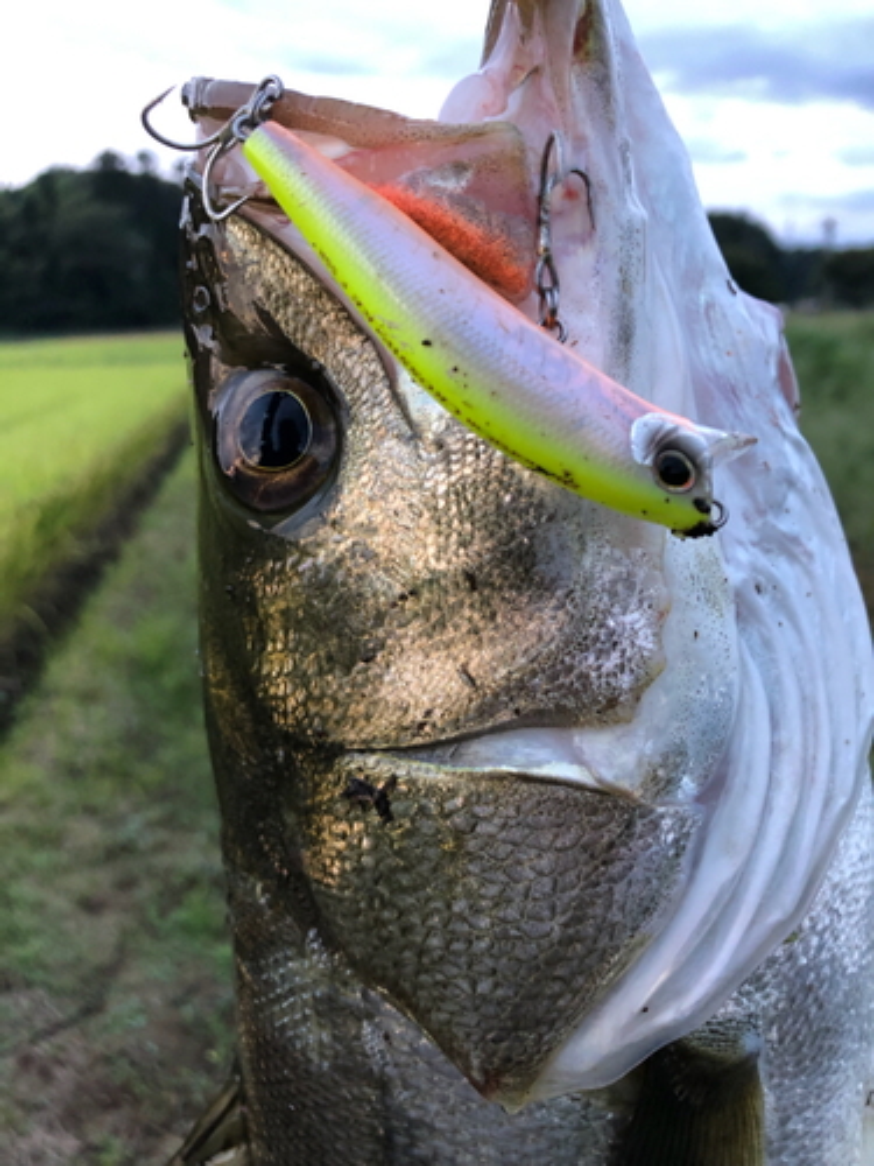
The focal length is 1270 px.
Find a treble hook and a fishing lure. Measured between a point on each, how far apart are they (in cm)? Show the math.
Treble hook: at (546, 234), depth ≈ 19.8 cm
Fishing lure: at (483, 343), depth ≈ 18.0 cm
Difference in the image plane ≈ 2.3 cm
Depth difference = 19.8 - 18.0 = 1.8 cm
Total distance = sqrt(difference in the image plane^2 + depth difference^2) = sqrt(2.3^2 + 1.8^2) = 2.9 cm
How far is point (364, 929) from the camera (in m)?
0.240
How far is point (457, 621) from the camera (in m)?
0.214
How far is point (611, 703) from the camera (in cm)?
21.1
